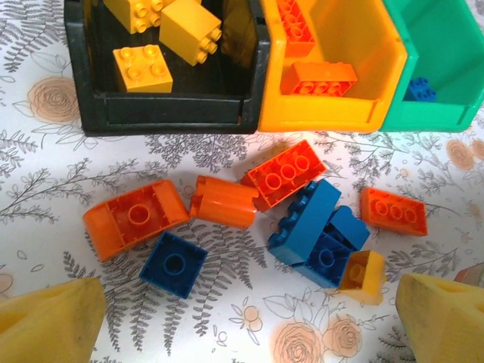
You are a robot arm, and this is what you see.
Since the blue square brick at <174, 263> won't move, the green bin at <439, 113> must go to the left in the image to meet it.
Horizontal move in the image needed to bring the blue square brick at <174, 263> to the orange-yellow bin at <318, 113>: right.
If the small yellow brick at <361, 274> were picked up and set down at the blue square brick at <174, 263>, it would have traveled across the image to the left.
